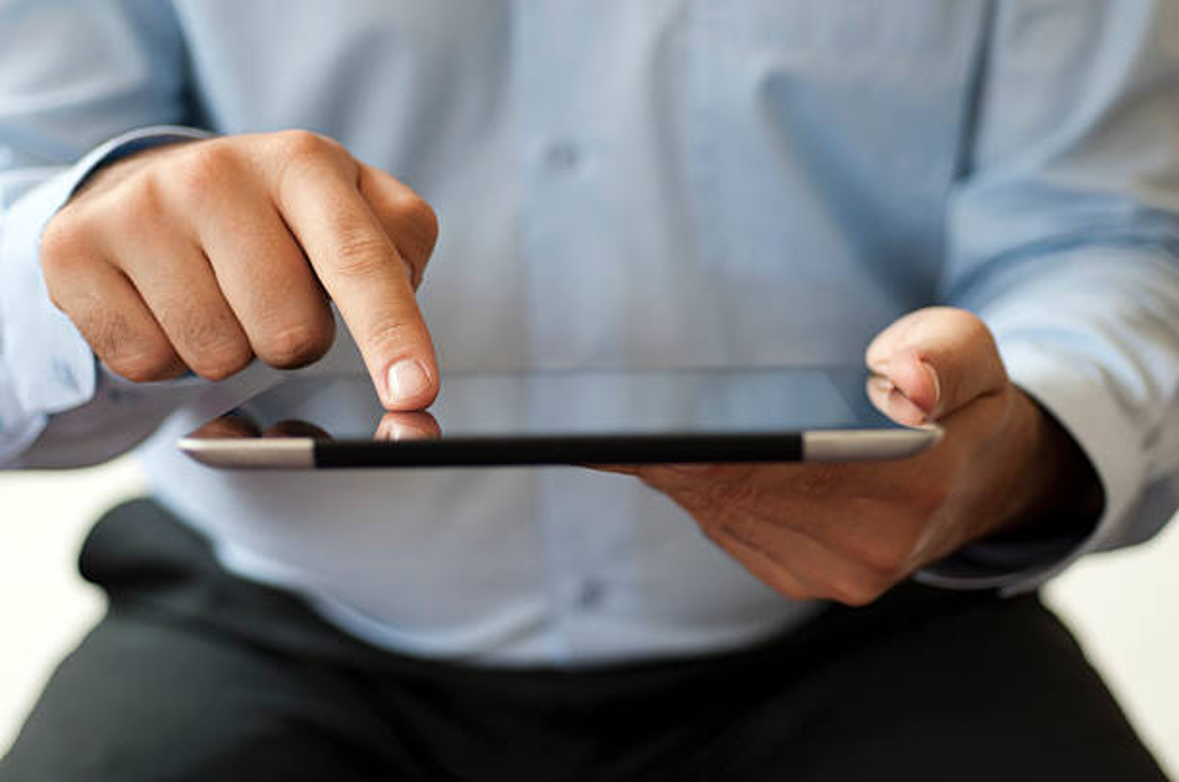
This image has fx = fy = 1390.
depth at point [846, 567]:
15.2in
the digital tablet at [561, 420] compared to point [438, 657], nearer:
the digital tablet at [561, 420]
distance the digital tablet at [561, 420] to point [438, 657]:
6.5in
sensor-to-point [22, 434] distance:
17.1in
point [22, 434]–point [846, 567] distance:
10.1in
